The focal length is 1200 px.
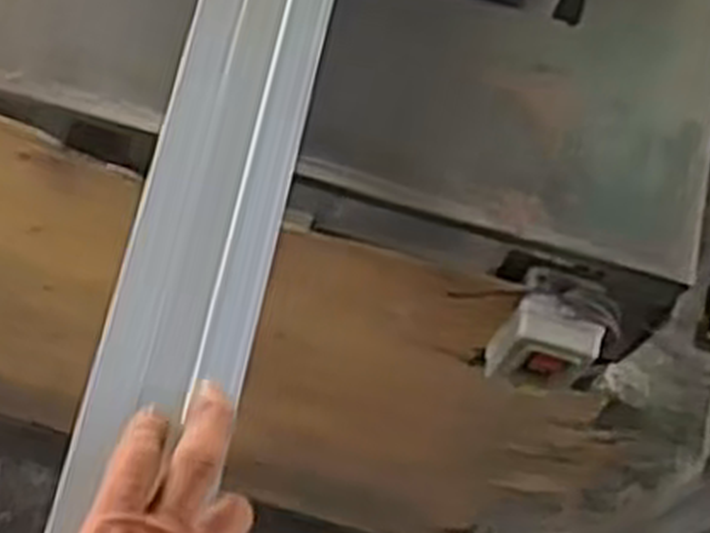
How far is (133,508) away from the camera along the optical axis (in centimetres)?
56.2

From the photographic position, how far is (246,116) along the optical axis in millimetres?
693

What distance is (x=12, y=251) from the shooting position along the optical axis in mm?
876

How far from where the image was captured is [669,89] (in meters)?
0.80

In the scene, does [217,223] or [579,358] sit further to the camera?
[579,358]

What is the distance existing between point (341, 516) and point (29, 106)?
77.2 cm

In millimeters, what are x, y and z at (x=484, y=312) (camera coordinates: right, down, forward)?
(83, 29, 797)

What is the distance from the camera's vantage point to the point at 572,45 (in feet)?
2.64

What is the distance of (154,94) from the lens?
2.420ft

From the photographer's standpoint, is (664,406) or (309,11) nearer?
(309,11)

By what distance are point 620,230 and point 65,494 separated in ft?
1.21

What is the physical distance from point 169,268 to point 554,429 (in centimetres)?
44.9

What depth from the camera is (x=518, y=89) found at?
2.608 ft

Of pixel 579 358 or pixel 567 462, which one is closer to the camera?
pixel 579 358

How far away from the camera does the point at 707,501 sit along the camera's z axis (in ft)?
3.92

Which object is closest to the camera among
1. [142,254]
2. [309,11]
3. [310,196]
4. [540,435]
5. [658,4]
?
[142,254]

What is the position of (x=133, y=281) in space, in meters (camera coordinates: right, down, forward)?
(-0.119, 0.008, 0.641)

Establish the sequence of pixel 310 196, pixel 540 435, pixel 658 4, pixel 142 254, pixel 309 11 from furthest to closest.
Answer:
pixel 310 196
pixel 540 435
pixel 658 4
pixel 309 11
pixel 142 254

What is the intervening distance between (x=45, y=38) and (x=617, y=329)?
40.4 cm

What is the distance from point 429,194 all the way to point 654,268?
0.468 feet

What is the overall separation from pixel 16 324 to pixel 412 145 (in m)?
0.44

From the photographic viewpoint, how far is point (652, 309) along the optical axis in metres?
0.78

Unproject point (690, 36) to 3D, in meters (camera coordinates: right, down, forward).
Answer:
(0.220, -0.152, 0.817)
